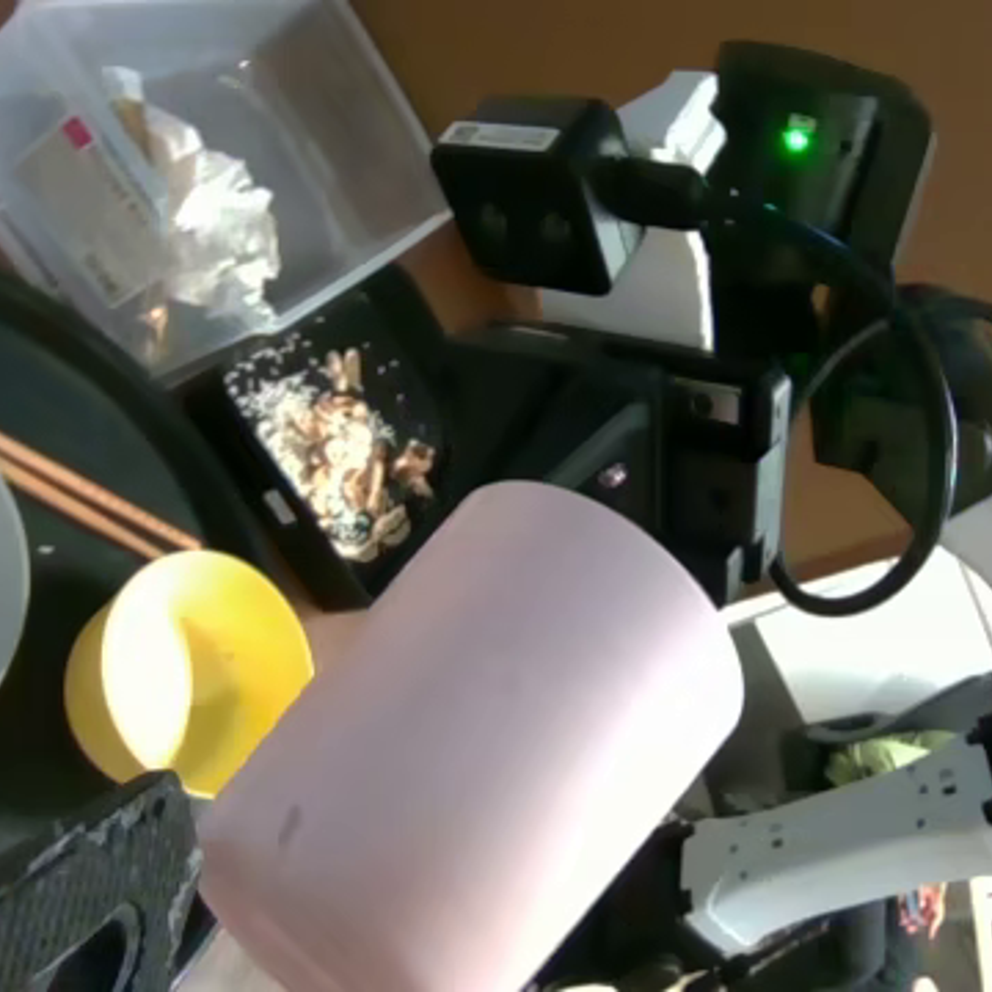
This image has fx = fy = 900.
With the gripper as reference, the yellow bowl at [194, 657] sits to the left.
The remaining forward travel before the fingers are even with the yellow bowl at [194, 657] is 12.4 in.
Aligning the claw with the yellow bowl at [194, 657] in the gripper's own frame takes 9.1 in left and 8.3 in down.
